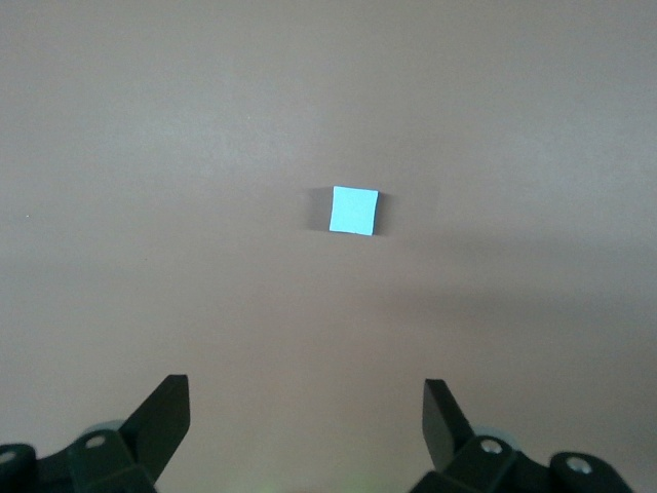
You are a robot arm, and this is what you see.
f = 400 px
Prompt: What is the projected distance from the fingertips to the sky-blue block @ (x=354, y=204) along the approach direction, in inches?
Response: About 15.0 inches

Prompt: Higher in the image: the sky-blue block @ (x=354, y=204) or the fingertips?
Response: The sky-blue block @ (x=354, y=204)

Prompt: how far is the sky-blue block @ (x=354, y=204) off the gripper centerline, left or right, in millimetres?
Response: 40 millimetres to the right

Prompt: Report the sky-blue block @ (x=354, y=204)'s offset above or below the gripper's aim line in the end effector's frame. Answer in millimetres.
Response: 91 millimetres up

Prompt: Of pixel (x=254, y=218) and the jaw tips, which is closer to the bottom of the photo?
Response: The jaw tips

